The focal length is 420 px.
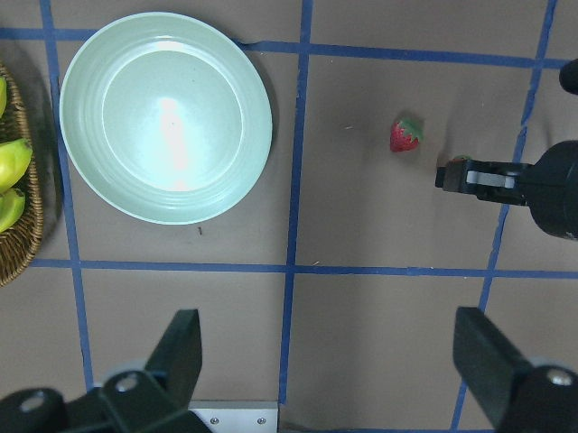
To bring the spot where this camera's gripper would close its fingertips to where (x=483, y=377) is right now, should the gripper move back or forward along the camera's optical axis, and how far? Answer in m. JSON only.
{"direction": "back", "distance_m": 0.038}

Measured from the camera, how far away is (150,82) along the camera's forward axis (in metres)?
0.401

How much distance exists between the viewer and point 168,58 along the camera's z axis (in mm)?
395

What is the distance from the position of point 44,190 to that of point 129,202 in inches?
3.68

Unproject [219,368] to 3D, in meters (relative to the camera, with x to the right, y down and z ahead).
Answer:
(-0.094, 0.189, 0.521)

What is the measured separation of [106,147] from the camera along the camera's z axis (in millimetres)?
415

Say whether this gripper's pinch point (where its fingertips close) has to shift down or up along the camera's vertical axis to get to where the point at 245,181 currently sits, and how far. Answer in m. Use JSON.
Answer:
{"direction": "up", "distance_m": 0.072}

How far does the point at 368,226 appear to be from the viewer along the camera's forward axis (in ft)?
1.543

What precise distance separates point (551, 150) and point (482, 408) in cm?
24.5

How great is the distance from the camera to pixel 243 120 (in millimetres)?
416

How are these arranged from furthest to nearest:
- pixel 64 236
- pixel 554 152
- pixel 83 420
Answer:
pixel 64 236 > pixel 554 152 > pixel 83 420

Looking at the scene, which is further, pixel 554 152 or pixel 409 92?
pixel 409 92

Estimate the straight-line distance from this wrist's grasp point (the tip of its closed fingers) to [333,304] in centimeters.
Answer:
35.0

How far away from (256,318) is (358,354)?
0.138 metres

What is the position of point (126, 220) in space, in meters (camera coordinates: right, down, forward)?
(-0.181, 0.006, 0.451)

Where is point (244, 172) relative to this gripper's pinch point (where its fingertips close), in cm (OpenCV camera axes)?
(-6.4, -8.1, 26.6)

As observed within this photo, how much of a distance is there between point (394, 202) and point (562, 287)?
24.5cm

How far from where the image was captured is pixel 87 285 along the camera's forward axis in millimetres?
474

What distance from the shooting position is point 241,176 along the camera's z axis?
427 millimetres

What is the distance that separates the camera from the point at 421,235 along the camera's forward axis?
0.478 metres

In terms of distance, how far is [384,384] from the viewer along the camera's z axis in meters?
0.545

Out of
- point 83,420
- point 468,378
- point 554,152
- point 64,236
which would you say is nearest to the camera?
point 83,420

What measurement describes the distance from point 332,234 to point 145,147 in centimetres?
21.6

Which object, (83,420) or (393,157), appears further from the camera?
(393,157)

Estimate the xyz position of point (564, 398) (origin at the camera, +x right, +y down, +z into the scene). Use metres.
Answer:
(0.059, 0.040, 0.092)

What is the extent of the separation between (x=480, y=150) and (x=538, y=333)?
0.260 m

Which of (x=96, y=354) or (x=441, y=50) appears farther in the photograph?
(x=96, y=354)
